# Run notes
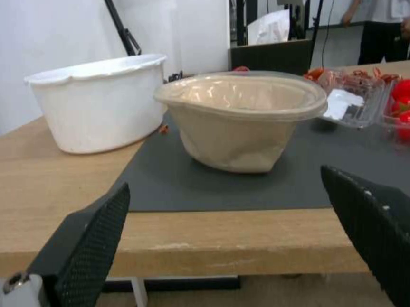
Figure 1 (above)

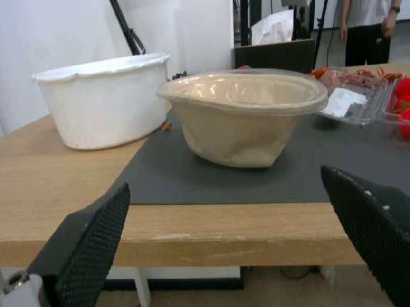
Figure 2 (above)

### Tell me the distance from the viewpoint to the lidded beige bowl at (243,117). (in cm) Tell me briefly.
That's 22.0 cm.

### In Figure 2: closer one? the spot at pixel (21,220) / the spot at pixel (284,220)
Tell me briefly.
The spot at pixel (284,220) sits closer.

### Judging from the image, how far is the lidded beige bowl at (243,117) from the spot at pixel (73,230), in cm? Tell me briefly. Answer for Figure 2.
The distance is about 16.9 cm.

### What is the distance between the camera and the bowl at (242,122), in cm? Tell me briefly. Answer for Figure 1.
Close to 21.6 cm.

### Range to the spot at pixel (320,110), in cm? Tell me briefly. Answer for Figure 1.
21.4 cm.

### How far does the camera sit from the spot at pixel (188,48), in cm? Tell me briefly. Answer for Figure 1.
74.1 cm.

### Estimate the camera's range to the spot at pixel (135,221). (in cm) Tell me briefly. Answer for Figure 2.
21.4 cm from the camera.

